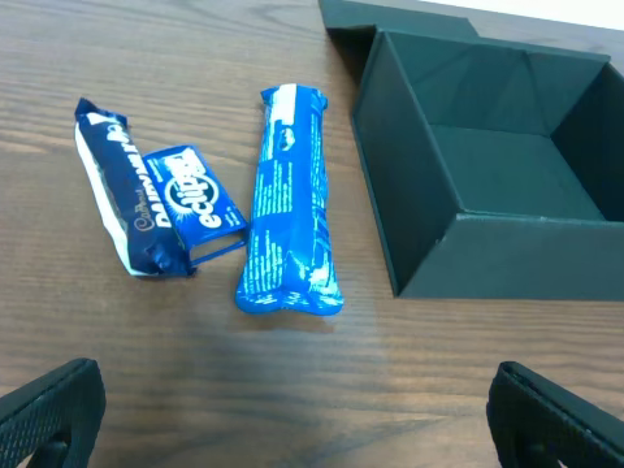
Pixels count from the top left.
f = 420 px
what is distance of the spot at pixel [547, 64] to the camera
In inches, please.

13.6

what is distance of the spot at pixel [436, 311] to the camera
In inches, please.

10.3

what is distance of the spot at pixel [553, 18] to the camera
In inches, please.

24.7

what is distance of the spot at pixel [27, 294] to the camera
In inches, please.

8.5

